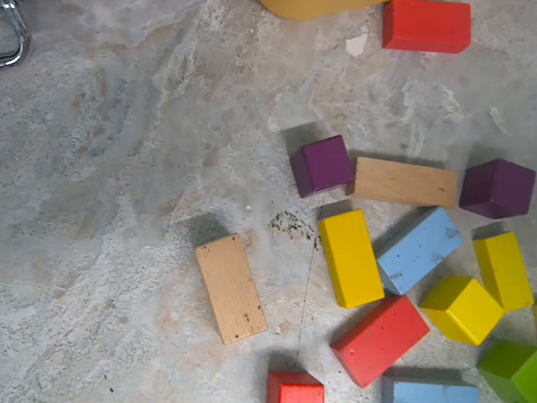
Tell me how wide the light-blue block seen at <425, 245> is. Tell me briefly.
31 millimetres

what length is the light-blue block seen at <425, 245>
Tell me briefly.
Somewhere around 64 millimetres.

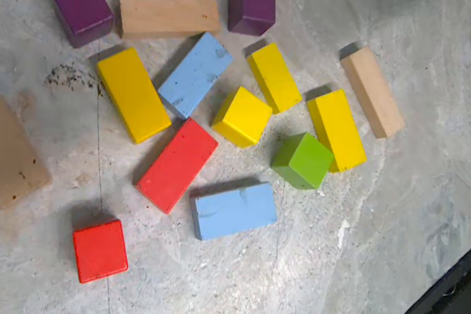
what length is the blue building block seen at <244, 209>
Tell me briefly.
Somewhere around 62 millimetres.

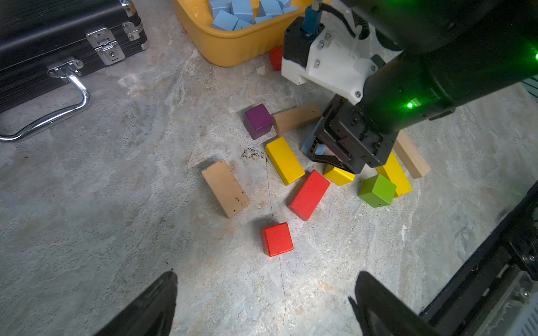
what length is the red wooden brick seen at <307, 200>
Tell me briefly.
Somewhere around 62 millimetres.

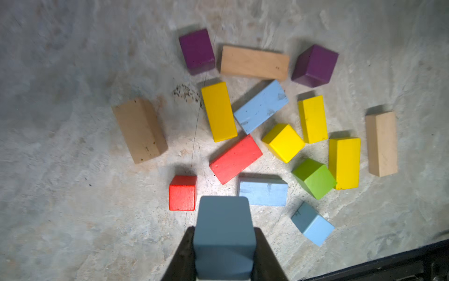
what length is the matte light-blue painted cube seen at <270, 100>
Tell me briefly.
Somewhere around 61 millimetres.

